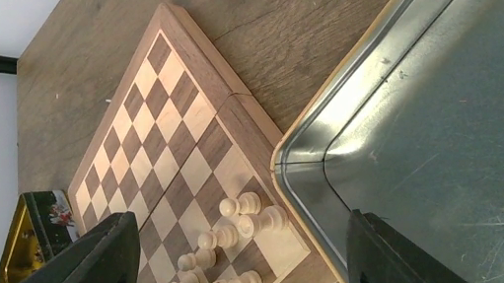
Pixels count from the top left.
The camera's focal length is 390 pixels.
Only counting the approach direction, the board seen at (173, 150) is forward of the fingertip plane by 21 centimetres.
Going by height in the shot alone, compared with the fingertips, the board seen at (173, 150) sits higher.
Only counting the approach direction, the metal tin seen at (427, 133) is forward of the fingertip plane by 11 centimetres.
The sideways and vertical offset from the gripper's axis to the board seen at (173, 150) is 6 centimetres left and 11 centimetres down.
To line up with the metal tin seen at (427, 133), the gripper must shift right.
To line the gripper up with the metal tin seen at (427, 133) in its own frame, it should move 10 centimetres right and 4 centimetres down.
